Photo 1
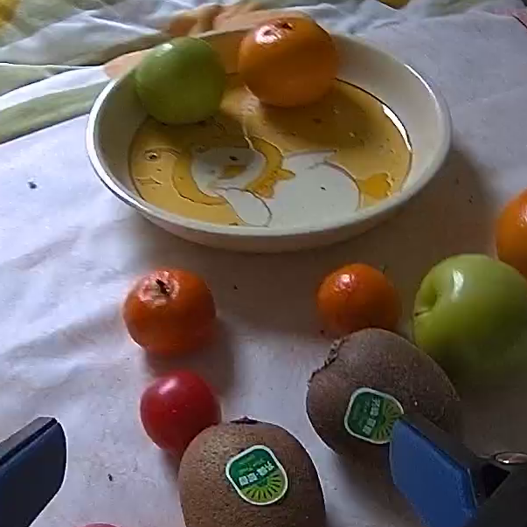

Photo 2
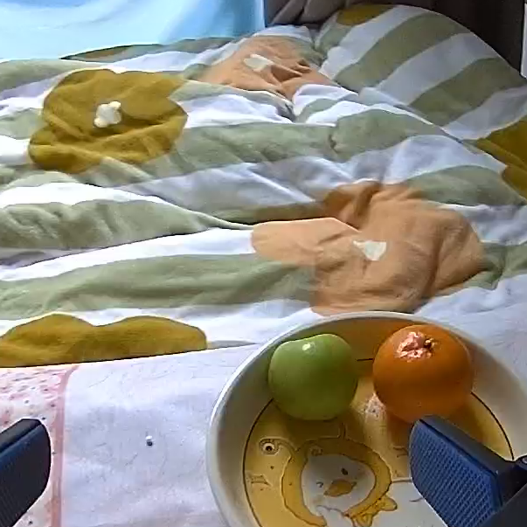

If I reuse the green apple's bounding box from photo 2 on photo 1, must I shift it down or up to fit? up
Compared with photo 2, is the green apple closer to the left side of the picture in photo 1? yes
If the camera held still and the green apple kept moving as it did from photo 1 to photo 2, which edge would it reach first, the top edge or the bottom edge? the bottom edge
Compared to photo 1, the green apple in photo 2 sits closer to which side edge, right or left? right
